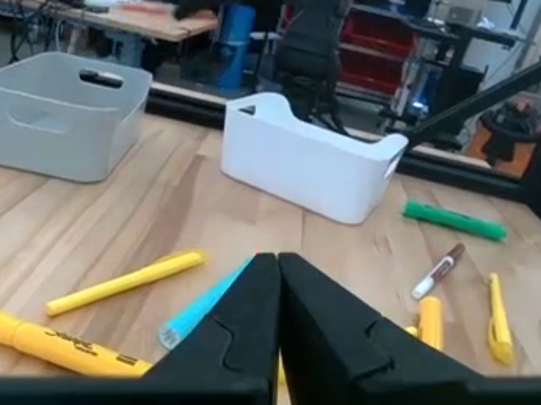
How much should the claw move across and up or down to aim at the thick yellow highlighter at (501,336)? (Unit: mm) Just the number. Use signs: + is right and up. 199, -187
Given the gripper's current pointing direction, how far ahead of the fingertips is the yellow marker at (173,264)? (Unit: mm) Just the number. 260
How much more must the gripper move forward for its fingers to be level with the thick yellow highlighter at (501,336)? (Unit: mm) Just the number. 239
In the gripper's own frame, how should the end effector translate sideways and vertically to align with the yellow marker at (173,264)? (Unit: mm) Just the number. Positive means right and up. -59, -134
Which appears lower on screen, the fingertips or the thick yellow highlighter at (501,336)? the thick yellow highlighter at (501,336)
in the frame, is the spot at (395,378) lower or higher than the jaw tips lower
